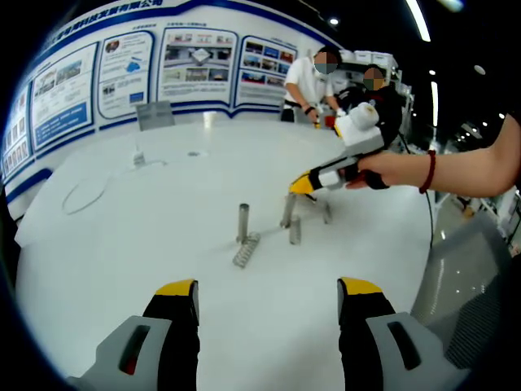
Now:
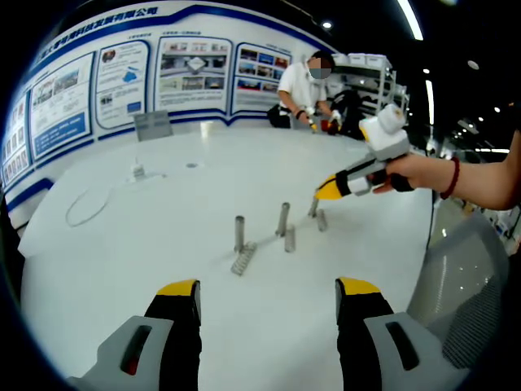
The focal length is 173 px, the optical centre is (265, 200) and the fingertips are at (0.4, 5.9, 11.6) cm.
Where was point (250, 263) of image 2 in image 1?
[253, 255]
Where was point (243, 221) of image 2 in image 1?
[248, 209]
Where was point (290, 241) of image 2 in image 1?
[295, 233]
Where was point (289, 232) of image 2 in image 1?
[294, 223]
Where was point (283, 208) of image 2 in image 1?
[289, 199]
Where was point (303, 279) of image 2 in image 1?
[307, 273]
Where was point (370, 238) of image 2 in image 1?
[376, 233]
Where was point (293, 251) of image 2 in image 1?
[298, 243]
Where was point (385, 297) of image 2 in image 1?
[387, 297]
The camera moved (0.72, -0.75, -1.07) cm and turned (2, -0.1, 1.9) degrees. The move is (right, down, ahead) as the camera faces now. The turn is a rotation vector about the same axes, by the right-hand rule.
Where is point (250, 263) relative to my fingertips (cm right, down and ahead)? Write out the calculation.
Same point in image 1: (253, 255)
Lens distortion: small
With the camera's turn undone = (253, 255) rotated by (-2, 0.1, -1.9) degrees = (255, 262)
Shift in x = 255 - 250 = 5 px, too small to triangulate
Estimated depth ~ 22.2 cm
Right of the camera ~ -1.9 cm
Down from the camera ~ 8.6 cm
From the fingertips = (right, down, depth) - fingertips = (-1.9, 8.6, 22.2) - (0.4, 5.9, 11.6) = (-2.3, 2.7, 10.6) cm
Between the fingers? no
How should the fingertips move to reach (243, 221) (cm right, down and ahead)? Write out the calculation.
Same point in image 1: (248, 209)
Lens distortion: small
With the camera's turn undone = (248, 209) rotated by (-2, 0.1, -1.9) degrees = (249, 216)
Shift in x = 249 - 243 = 6 px, too small to triangulate
Estimated depth ~ 21.2 cm
Right of the camera = (x - centre x) * depth / focal length = (243 - 265) * 21.2 / 173 = -2.7 cm
Down from the camera = (y - centre y) * depth / focal length = (221 - 200) * 21.2 / 173 = 2.6 cm
From the fingertips = (right, down, depth) - fingertips = (-2.7, 2.6, 21.2) - (0.4, 5.9, 11.6) = (-3.1, -3.3, 9.6) cm
Between the fingers? no
